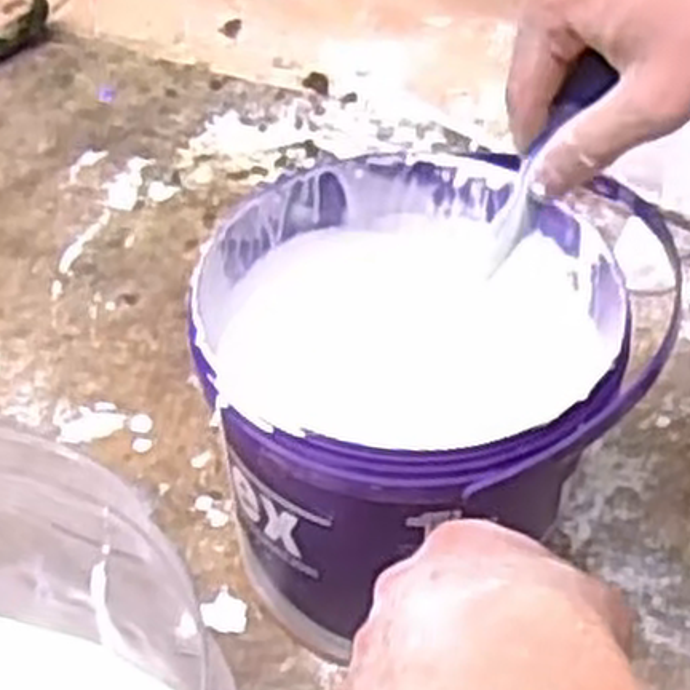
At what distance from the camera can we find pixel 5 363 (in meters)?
0.766

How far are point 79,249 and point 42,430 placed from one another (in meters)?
0.156

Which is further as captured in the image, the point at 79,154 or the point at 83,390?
the point at 79,154

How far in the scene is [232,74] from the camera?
3.284ft

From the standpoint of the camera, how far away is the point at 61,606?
1.787ft

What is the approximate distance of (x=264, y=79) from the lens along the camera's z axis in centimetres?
100.5

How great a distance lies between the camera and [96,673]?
1.831ft

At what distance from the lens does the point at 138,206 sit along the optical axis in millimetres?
867

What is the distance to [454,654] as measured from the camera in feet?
0.999

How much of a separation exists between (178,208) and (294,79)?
0.652 ft

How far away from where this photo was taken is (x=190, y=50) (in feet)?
3.334

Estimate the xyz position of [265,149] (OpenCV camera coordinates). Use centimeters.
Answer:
(-5.9, -14.5, 93.0)

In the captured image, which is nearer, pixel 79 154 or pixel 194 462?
pixel 194 462

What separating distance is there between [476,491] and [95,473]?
0.156m

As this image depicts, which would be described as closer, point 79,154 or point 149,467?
point 149,467

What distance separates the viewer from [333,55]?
3.377 feet

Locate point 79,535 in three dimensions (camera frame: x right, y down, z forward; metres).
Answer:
(-0.113, 0.081, 0.519)

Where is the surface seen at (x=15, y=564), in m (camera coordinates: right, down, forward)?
(-0.147, 0.098, 0.543)

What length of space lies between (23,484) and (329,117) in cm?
52.2

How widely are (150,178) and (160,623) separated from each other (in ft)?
1.430

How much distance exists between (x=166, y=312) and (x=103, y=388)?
7.5 centimetres
